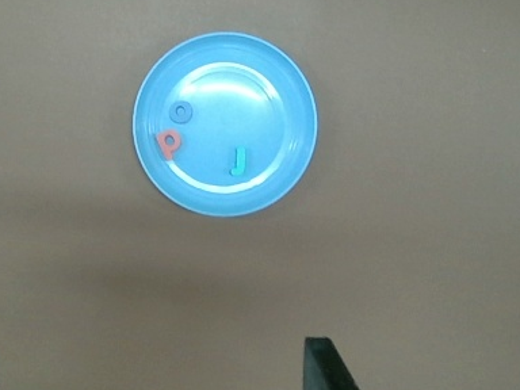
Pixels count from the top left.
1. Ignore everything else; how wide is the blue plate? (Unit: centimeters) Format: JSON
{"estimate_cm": 19.6}
